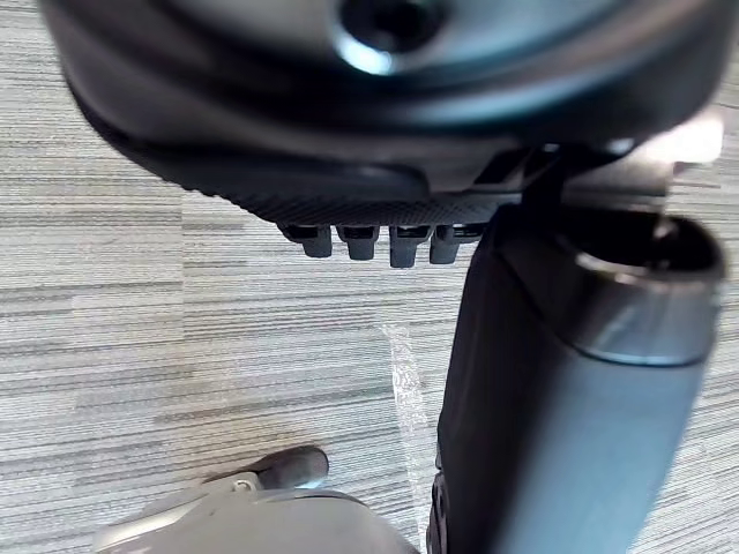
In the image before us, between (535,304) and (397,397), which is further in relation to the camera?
(397,397)

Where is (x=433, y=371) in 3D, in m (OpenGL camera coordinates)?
(0.085, -0.133, -0.594)

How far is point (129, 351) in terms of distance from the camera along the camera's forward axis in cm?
49.2

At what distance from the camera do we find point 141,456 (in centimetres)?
47.2

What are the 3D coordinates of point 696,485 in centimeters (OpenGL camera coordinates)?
(65.2, -39.9, -70.4)

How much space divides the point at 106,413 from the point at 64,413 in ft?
0.175

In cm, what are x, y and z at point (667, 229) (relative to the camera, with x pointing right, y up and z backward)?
(3.5, 0.8, -4.2)

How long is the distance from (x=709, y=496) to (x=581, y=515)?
101.3 centimetres

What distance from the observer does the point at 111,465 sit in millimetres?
464

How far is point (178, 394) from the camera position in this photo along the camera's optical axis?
49.5 cm

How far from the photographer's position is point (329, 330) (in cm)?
56.4

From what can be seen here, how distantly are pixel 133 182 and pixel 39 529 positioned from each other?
1.640 feet

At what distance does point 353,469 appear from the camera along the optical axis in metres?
0.529

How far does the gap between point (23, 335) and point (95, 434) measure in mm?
170

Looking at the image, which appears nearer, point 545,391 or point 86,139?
point 545,391

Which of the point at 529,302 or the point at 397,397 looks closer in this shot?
the point at 529,302

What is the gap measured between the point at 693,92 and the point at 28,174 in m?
0.753

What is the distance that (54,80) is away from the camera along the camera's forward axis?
54.2 cm

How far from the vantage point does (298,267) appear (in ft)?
1.886

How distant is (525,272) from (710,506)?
40.76 inches

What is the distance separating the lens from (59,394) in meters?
0.465
